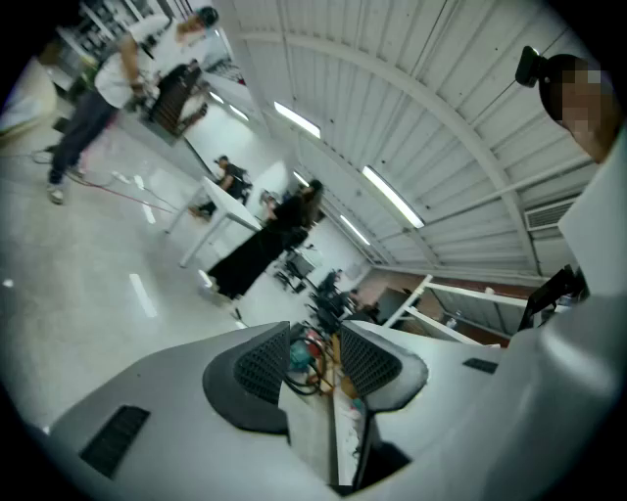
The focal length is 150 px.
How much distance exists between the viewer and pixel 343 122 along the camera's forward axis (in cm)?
202.9

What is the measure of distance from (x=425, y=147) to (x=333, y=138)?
1813mm

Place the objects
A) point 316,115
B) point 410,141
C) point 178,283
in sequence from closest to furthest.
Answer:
1. point 178,283
2. point 410,141
3. point 316,115

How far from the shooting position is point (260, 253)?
4.007 ft

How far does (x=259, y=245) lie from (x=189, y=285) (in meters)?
0.768

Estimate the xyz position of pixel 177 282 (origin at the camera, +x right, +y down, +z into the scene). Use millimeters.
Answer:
(-1188, 284, 998)

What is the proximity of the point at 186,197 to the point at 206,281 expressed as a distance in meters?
1.806

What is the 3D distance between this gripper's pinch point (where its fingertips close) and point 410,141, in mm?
2321

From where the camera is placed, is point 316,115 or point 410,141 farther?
point 316,115

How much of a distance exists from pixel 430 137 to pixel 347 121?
1345 mm

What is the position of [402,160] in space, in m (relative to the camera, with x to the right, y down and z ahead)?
(1.277, -1.316, 1.840)

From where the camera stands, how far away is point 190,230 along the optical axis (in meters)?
1.621

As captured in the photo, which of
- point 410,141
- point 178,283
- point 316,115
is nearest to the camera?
point 178,283

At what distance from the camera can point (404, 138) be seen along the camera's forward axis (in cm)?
151.2

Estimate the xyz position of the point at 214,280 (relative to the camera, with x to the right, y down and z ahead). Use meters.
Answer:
(-0.968, 0.295, 1.244)

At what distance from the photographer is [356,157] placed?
8.351 feet

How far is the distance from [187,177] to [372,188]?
13.090 feet

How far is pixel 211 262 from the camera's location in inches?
63.60

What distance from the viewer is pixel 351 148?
96.37 inches

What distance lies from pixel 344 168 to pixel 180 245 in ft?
10.099

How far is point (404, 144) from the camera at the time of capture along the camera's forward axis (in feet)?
5.199

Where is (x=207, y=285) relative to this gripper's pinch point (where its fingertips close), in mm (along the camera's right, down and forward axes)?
(-1062, 295, 1132)

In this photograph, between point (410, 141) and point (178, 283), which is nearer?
point (178, 283)

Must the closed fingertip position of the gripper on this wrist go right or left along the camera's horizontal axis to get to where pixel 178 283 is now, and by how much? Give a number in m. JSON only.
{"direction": "left", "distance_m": 1.187}

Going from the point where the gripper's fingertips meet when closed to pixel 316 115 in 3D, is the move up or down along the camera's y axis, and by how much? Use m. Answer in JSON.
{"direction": "up", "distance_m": 2.610}

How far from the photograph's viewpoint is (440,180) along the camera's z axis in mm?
1549
